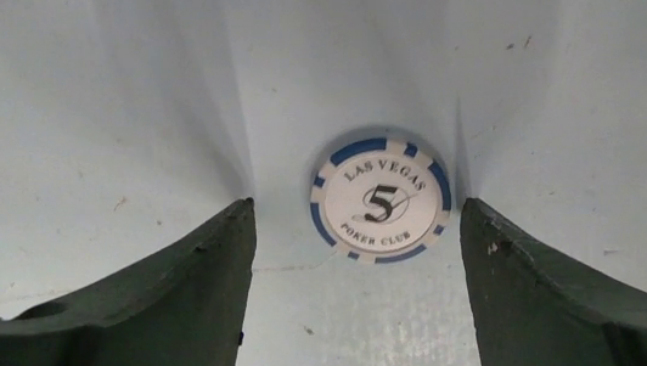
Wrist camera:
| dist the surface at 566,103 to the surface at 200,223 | 109 mm |
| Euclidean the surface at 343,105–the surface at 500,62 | 42 mm |
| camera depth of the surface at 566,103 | 133 mm |
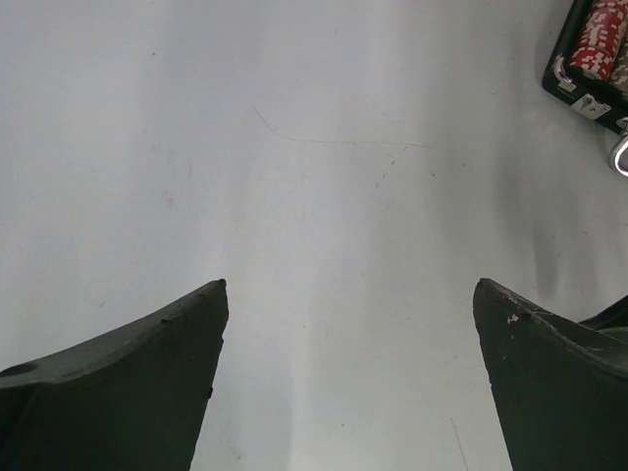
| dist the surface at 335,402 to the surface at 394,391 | 50 mm |
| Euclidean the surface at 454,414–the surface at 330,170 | 232 mm |
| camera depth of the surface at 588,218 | 385 mm |
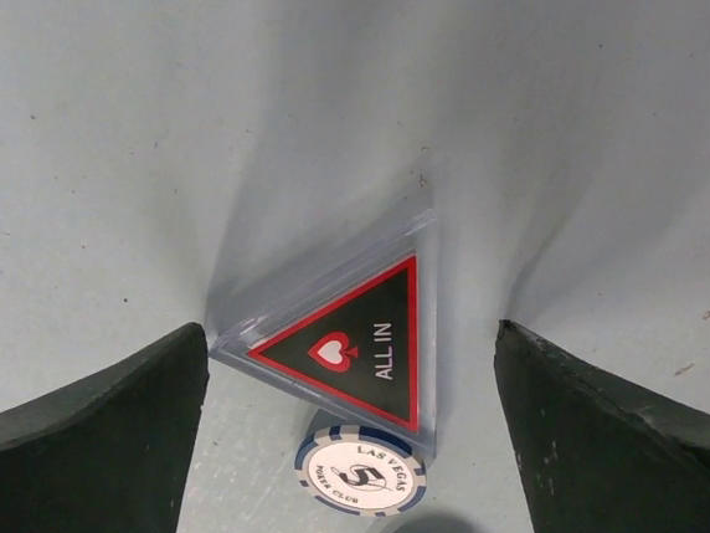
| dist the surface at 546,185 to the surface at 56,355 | 147 mm |
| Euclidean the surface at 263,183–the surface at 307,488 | 97 mm |
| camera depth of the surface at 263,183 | 139 mm |
